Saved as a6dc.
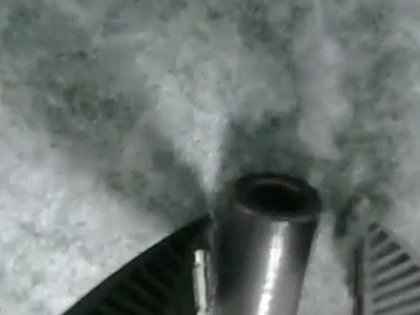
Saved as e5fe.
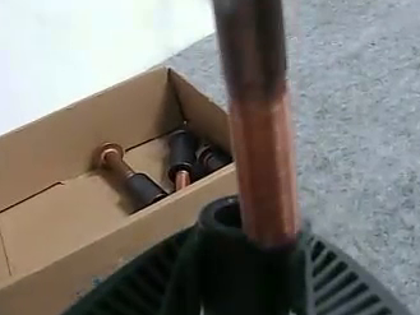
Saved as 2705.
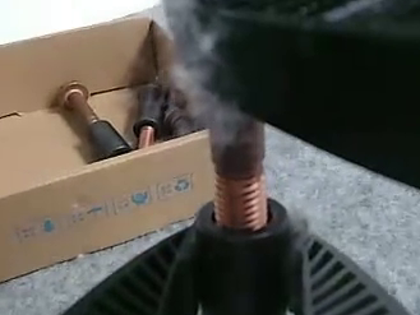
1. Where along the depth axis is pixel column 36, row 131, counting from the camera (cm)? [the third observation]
About 39.8 cm.
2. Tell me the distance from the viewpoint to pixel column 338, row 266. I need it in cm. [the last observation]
Close to 11.6 cm.
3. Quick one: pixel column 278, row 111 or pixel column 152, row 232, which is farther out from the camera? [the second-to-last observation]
Farther: pixel column 152, row 232
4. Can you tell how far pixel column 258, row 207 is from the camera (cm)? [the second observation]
About 11.3 cm from the camera.
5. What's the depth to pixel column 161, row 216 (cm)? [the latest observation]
Roughly 30.8 cm.
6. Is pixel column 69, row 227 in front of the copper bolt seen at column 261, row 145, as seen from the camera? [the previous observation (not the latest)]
No.
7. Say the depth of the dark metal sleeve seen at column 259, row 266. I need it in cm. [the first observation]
The depth is 10.9 cm.
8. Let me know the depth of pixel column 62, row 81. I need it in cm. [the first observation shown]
It's roughly 10.9 cm from the lens.
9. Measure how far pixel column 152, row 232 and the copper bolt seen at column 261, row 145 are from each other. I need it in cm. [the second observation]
19.3 cm or so.
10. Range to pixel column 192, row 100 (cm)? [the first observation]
About 10.9 cm.
